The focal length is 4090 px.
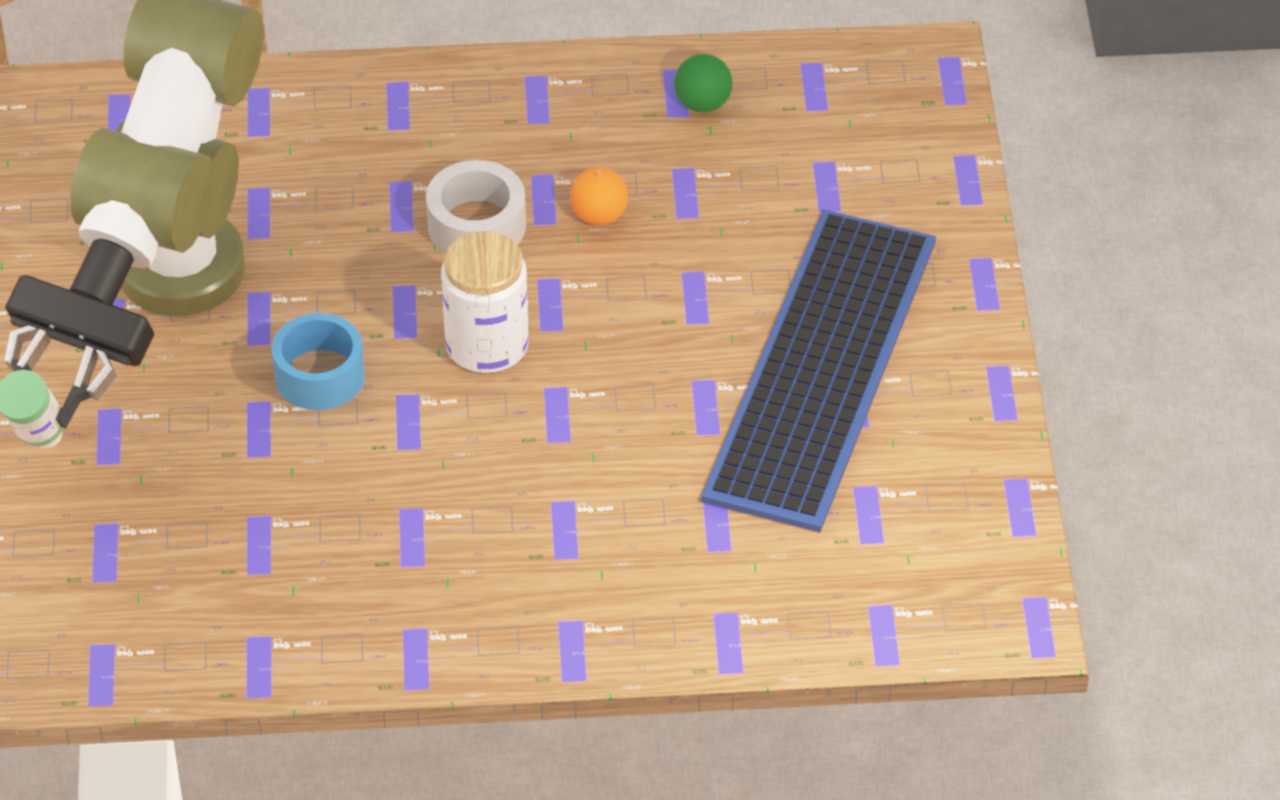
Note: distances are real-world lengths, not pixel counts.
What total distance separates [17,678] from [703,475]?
0.741 m

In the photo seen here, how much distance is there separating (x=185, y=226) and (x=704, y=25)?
1834 mm

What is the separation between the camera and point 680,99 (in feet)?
15.104

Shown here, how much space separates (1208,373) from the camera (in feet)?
18.007

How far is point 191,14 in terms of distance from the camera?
4280 millimetres

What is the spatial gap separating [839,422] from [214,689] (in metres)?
0.720

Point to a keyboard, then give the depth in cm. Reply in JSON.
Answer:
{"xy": [819, 371], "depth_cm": 434.9}

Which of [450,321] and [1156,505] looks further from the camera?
[1156,505]

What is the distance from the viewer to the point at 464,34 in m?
5.922

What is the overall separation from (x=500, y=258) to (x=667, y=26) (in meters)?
1.695

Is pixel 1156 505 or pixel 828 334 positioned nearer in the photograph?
pixel 828 334

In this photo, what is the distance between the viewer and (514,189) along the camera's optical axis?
448.3 centimetres

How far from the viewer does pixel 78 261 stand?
448.0 centimetres

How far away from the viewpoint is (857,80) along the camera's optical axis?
466.1 cm

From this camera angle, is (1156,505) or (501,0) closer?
(1156,505)

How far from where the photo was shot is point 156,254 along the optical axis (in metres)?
4.397

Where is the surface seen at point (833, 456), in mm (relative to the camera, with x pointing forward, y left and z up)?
(4271, -202, -59)

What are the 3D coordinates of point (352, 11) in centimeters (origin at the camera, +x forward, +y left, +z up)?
(595.4, 41.9, 56.6)
